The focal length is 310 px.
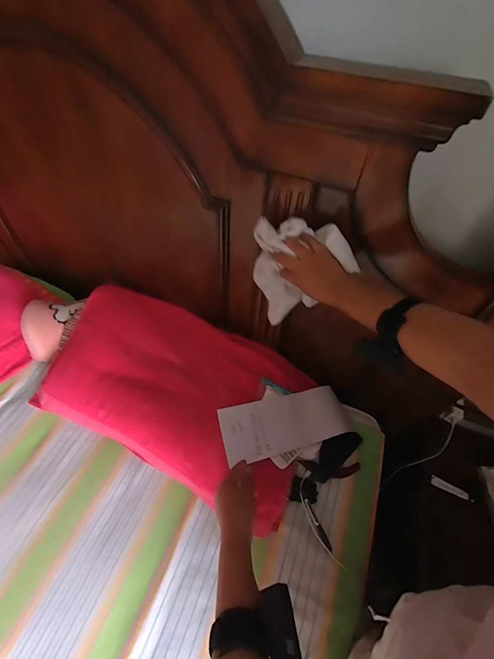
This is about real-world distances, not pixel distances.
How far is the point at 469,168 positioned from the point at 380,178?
0.28 meters

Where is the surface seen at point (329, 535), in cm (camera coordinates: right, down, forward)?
(18.1, 45.2, 68.5)

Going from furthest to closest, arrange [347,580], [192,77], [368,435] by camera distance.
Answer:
[368,435] → [347,580] → [192,77]

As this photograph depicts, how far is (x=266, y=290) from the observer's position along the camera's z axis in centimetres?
68.1

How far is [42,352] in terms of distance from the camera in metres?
0.86

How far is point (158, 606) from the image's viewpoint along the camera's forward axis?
0.60m

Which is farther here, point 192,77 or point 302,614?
point 302,614

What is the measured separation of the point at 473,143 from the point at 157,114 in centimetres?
56.0

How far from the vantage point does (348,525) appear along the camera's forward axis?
705 millimetres

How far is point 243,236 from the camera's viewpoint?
0.64 meters

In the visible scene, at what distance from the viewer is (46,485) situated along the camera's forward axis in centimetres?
72.1

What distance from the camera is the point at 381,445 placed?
2.704ft

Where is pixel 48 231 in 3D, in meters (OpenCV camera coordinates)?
(-0.576, -0.283, 0.907)

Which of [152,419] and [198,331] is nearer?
[152,419]

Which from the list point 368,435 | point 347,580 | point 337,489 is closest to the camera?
point 347,580

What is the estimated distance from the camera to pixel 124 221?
0.76 m

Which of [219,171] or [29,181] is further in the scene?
[29,181]

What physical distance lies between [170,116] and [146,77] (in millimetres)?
59

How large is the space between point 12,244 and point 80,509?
840 mm

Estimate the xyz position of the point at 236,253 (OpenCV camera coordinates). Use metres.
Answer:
(-0.024, -0.166, 0.682)

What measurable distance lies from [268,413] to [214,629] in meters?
0.45

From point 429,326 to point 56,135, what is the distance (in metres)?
0.79

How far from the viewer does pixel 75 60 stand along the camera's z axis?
0.53m
